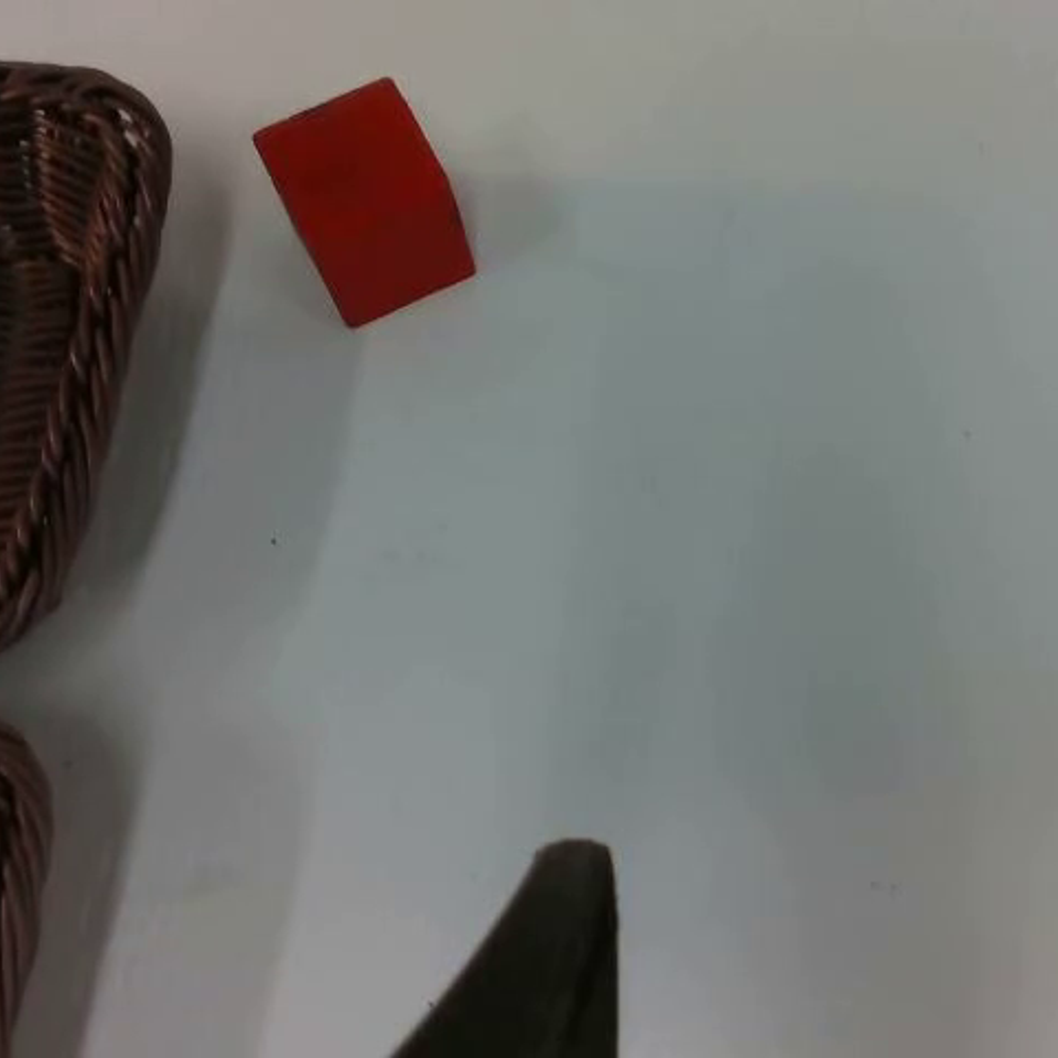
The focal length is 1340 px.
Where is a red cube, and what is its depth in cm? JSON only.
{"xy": [351, 164], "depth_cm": 42.4}
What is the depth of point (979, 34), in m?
0.50
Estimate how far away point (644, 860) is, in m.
0.39
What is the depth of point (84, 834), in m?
0.40
